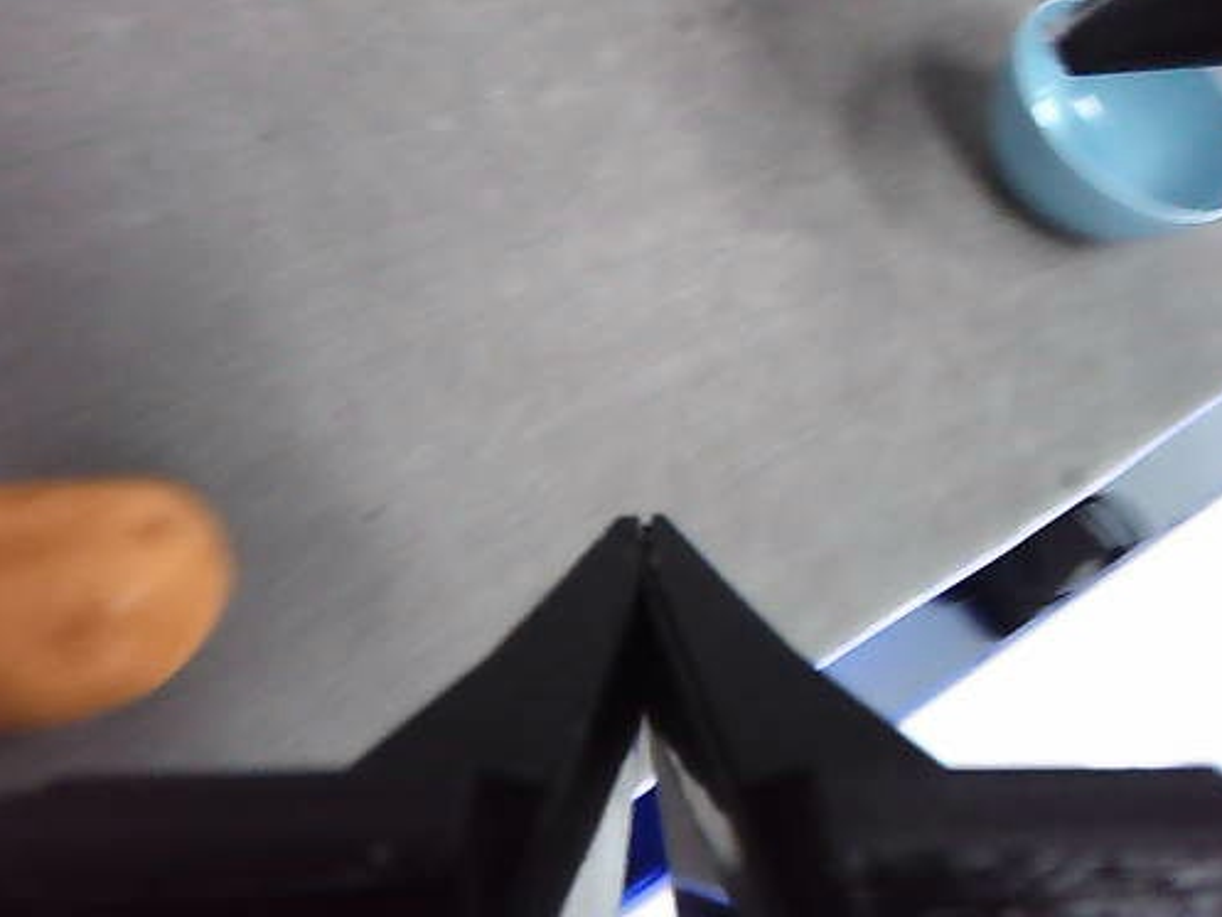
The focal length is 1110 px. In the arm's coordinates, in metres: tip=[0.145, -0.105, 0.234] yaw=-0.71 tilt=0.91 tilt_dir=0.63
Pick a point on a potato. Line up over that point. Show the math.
Potato: pixel (28, 603)
Going straight down, the gripper lands at: (419, 824)
Error right in the picture ≈ -0.103 m
Error up in the picture ≈ 0.043 m
Picture right, in the arm's axes = (cos(yaw), sin(yaw)) = (cos(-0.71), sin(-0.71)) = (0.758, -0.652)
Picture up, in the arm's axes = (-sin(yaw), cos(yaw)) = (0.652, 0.758)
Move = error right × picture right + error up × picture up = -0.103 × (0.758, -0.652) + 0.043 × (0.652, 0.758) = (-0.050, 0.100) m
Target = tip + move = (0.145, -0.105) + (-0.050, 0.100) = (0.095, -0.005) m
Length of the move = √((-0.050)² + 0.100²) = 0.112 m
Lined up before moving (within 0.02 m)? 0.112 ≥ 0.02, so no
